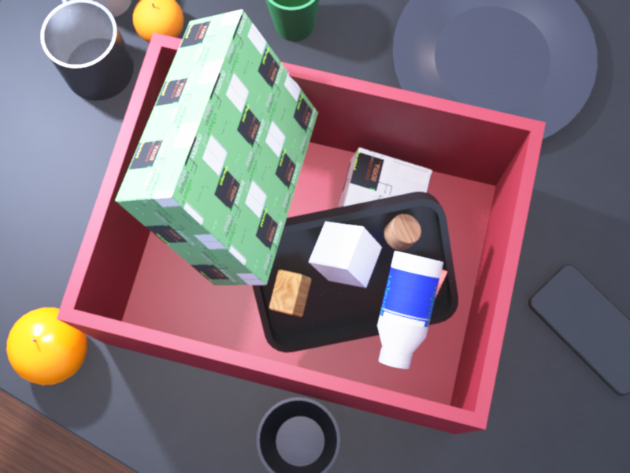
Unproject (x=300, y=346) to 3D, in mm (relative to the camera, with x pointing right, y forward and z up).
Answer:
(-15, 851, -115)

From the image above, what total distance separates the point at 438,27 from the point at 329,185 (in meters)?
0.244

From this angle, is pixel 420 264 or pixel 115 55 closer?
pixel 420 264

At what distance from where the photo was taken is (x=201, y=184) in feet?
2.253

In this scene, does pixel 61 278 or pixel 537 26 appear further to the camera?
pixel 537 26

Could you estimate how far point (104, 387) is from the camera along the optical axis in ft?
2.953

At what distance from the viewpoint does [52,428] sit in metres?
1.508

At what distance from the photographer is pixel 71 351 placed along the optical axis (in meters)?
0.850

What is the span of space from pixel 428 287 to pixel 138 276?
0.351 meters

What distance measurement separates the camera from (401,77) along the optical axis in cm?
97.4

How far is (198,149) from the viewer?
0.685 metres

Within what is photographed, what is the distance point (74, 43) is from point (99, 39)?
0.031 metres

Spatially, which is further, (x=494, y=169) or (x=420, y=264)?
(x=494, y=169)

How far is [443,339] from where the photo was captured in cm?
90.7

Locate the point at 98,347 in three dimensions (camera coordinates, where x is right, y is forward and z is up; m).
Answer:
(-0.242, 0.912, -0.124)

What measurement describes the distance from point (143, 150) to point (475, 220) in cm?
41.3

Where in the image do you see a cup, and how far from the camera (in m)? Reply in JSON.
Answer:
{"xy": [298, 437], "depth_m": 0.880}

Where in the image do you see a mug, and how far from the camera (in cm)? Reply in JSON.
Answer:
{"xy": [85, 42], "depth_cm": 100.5}

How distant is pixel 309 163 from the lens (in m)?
0.963
